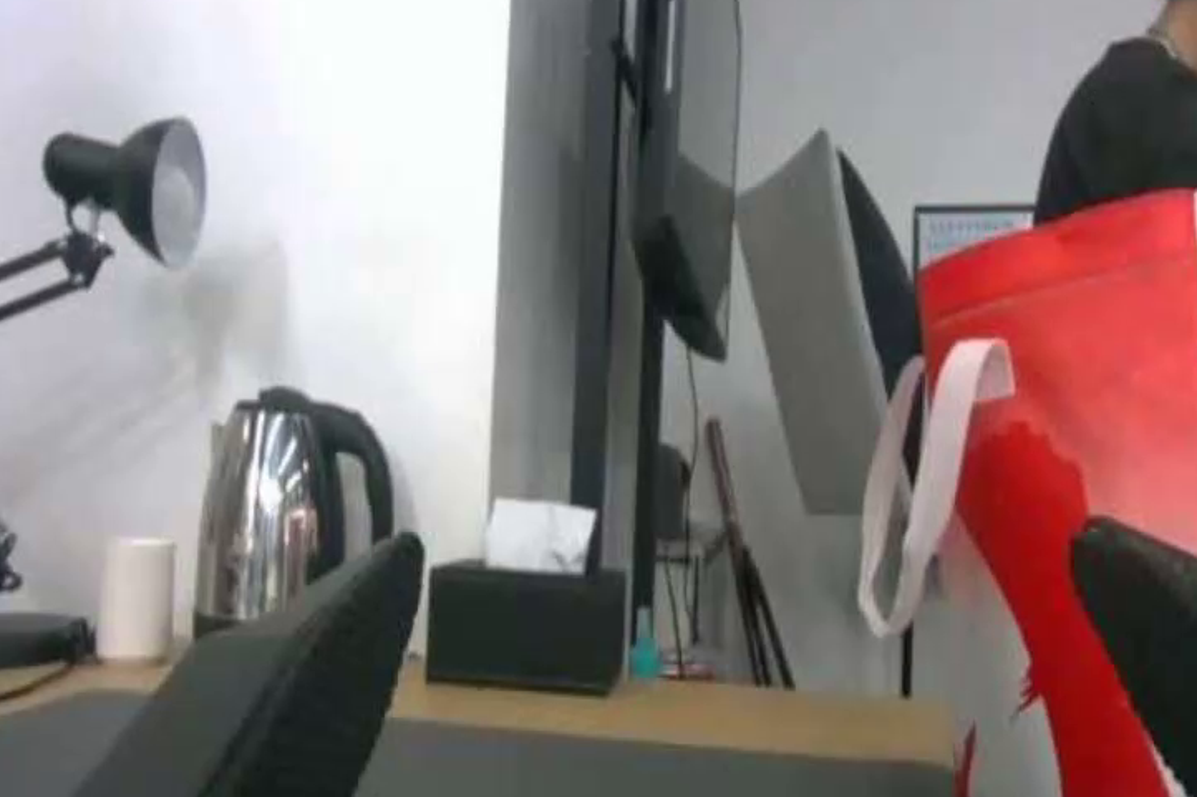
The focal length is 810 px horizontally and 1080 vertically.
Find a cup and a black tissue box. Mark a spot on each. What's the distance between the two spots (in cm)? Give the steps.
Cup: pixel (138, 570), depth ~ 83.2 cm
Black tissue box: pixel (508, 628), depth ~ 86.3 cm
Difference across the image ~ 38.0 cm
Depth difference = 86.3 - 83.2 = 3.1 cm
Straight-line distance = sqrt(difference across the image**2 + depth difference**2) = sqrt(38.0**2 + 3.1**2) = 38.1 cm
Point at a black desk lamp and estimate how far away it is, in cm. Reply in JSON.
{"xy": [148, 178], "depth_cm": 80.2}
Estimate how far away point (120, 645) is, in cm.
82.9
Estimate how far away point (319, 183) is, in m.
1.011
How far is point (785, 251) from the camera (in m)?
1.911
